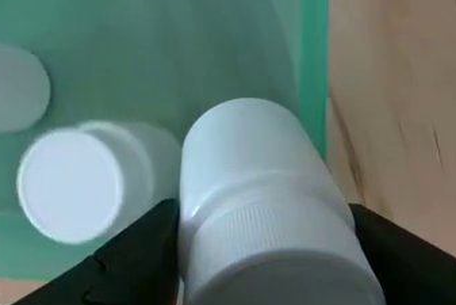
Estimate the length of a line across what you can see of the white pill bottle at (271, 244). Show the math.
Actual size ≈ 3.5 cm
Endpoints: (179, 244), (359, 244)
Size in the image = 359 - 179 = 180 px
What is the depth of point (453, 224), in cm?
20.8
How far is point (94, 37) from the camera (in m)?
0.23
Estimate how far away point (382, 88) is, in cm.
21.3
